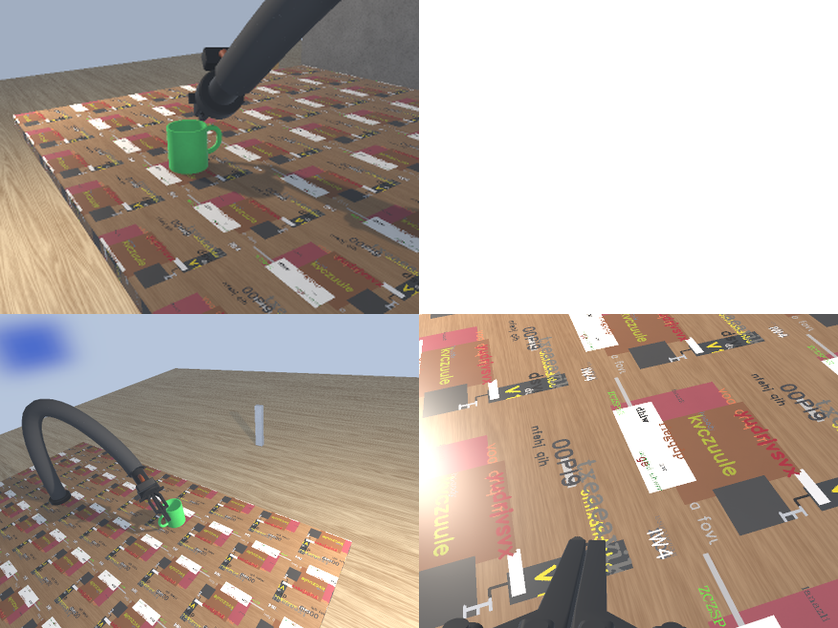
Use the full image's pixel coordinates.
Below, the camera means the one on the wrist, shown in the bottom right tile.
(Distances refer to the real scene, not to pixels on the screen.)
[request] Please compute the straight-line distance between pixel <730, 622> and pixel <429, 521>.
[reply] Approximately 0.177 m.
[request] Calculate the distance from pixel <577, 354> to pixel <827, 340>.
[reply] Best guess: 0.214 m.
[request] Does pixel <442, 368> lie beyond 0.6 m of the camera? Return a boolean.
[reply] False
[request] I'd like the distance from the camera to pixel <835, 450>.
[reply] Roughly 0.252 m from the viewpoint.
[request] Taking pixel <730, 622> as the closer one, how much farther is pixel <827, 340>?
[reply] By about 0.160 m.
